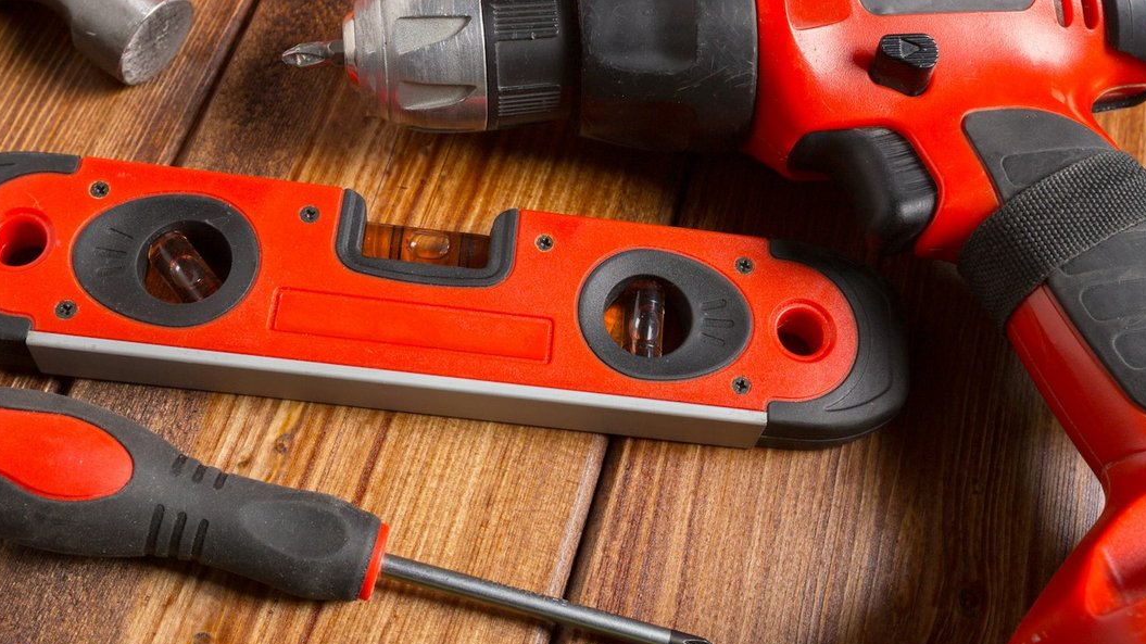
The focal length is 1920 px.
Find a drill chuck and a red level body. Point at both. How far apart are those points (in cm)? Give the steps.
Drill chuck: pixel (465, 45), depth ≈ 43.0 cm
Red level body: pixel (398, 313), depth ≈ 43.0 cm
Offset across the image ≈ 6.2 cm
Depth offset = 43.0 − 43.0 = 0.0 cm
Distance = √(offset across the image² + depth offset²) = √(6.2² + 0.0²) = 6.2 cm
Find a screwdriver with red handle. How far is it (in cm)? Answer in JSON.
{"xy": [175, 510], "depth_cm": 40.1}
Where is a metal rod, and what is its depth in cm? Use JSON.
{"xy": [551, 609], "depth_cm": 41.4}
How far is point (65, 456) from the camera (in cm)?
39.6
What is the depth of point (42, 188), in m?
0.437
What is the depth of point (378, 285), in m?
0.433
